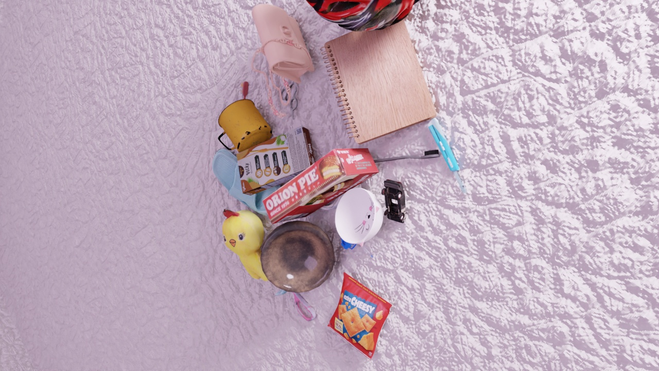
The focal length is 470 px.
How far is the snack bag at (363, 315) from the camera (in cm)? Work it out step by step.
Opposite edges: (343, 272), (371, 358)
True size parallel to the image plane ~ 19.3 cm
Size in pixels = sqrt((371 - 343)**2 + (358 - 272)**2) = 90 px
Distance from the camera = focal length * true size / size in pixels = 470 * 19.3 / 90 = 100.8 cm
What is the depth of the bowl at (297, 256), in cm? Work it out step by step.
Opposite edges: (260, 256), (335, 255)
True size parallel to the image plane ~ 16.6 cm
Size in pixels = sqrt((335 - 260)**2 + (256 - 255)**2) = 75 px
Distance from the camera = focal length * true size / size in pixels = 470 * 16.6 / 75 = 104.0 cm
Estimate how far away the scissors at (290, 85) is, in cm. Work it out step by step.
Opposite edges: (297, 43), (282, 105)
True size parallel to the image plane ~ 14.6 cm
Size in pixels = sqrt((297 - 282)**2 + (105 - 43)**2) = 64 px
Distance from the camera = focal length * true size / size in pixels = 470 * 14.6 / 64 = 107.2 cm
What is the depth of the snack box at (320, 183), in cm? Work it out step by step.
Opposite edges: (267, 215), (369, 152)
True size parallel to the image plane ~ 24.9 cm
Size in pixels = sqrt((369 - 267)**2 + (215 - 152)**2) = 120 px
Distance from the camera = focal length * true size / size in pixels = 470 * 24.9 / 120 = 97.5 cm
